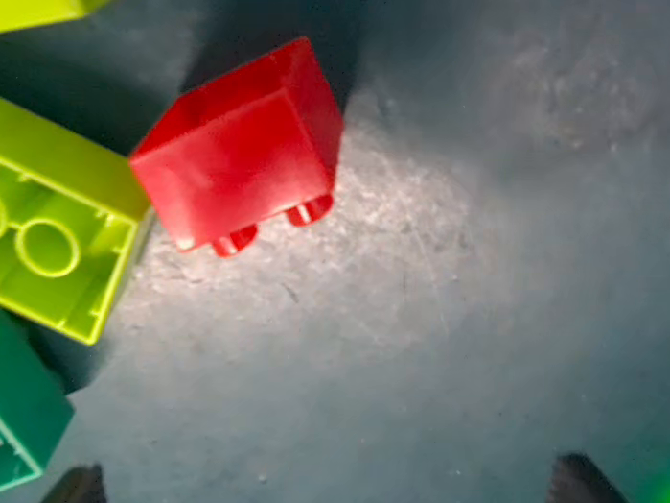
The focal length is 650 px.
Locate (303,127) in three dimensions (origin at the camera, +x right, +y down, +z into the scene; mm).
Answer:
(-5, -20, 106)

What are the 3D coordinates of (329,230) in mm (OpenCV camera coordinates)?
(-1, -6, 150)

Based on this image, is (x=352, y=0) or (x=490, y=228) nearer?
(x=352, y=0)

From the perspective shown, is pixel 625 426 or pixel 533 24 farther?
pixel 625 426

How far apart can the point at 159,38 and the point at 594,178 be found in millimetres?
97

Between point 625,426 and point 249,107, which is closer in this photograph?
point 249,107

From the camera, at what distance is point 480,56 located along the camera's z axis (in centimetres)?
12.8

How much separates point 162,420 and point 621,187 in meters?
0.127

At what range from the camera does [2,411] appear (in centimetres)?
15.3

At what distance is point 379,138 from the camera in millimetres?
138

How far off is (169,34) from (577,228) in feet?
0.319

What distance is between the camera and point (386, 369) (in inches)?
6.62

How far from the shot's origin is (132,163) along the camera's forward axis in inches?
4.38

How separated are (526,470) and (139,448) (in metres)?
0.103

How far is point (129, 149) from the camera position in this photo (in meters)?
0.143

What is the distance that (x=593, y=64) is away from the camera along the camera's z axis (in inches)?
5.04

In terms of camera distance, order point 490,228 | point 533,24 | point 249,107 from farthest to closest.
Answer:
point 490,228, point 533,24, point 249,107

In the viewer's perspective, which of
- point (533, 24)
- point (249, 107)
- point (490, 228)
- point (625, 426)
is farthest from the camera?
point (625, 426)

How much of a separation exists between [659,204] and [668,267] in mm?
15

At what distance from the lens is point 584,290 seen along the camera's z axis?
0.154 m

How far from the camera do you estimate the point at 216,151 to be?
0.109 meters

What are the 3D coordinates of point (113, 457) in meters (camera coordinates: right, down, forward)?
(-0.062, 0.052, 0.189)
